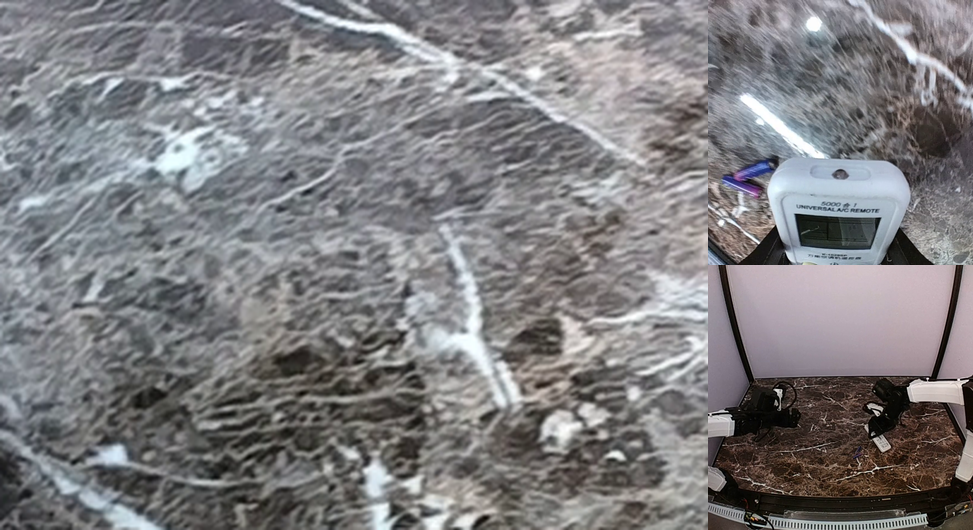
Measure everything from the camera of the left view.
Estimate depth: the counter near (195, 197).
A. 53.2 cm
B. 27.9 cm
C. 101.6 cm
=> B.
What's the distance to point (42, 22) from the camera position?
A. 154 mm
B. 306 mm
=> B.
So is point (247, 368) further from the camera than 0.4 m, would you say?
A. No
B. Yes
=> A.
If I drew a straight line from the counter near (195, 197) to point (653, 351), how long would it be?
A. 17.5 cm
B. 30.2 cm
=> A.
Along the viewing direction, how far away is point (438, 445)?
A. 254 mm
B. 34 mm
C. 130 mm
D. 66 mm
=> A.
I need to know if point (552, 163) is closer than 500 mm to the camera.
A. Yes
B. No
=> A.
